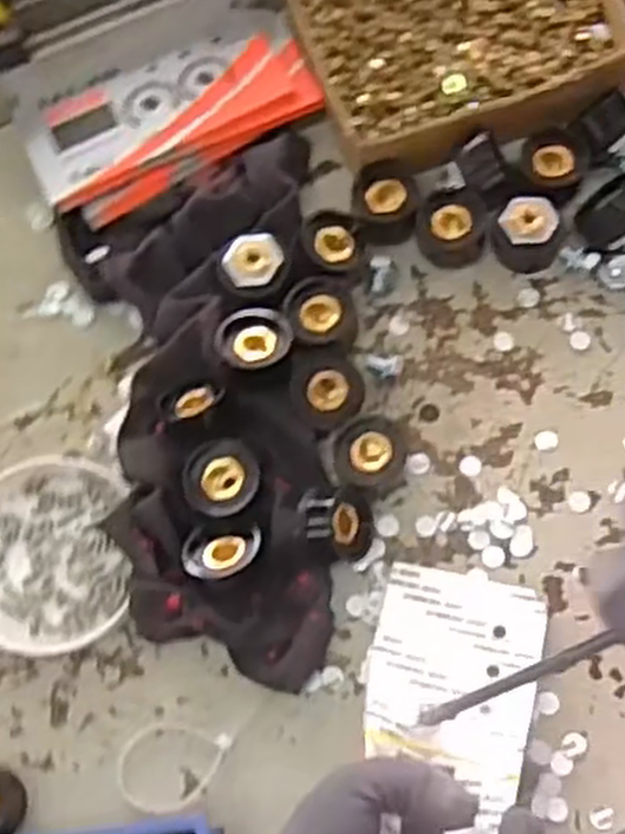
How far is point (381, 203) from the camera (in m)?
0.508
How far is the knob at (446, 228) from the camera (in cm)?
51.4
